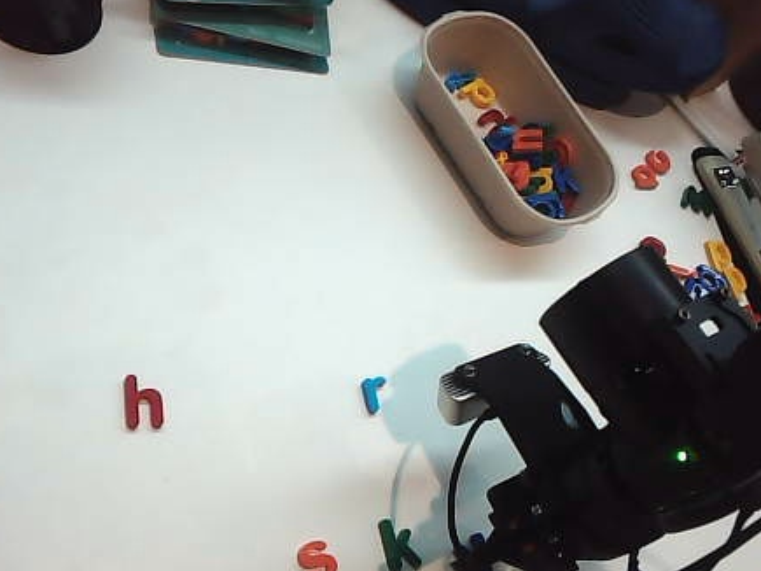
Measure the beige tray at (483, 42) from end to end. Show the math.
Physical span ~ 18.6 cm
Edge pixels: (439, 19), (575, 223)
Span in the image = sqrt((575 - 439)**2 + (223 - 19)**2) = 245 px
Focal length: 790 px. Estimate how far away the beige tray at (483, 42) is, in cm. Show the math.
Depth = focal length * physical span / span in the image = 790 * 18.6 / 245 = 60.0 cm
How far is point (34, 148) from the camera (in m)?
0.495
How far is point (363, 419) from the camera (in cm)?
51.1
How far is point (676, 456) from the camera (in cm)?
33.3
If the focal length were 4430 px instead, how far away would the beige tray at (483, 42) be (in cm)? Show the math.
Depth = focal length * physical span / span in the image = 4430 * 18.6 / 245 = 336.3 cm
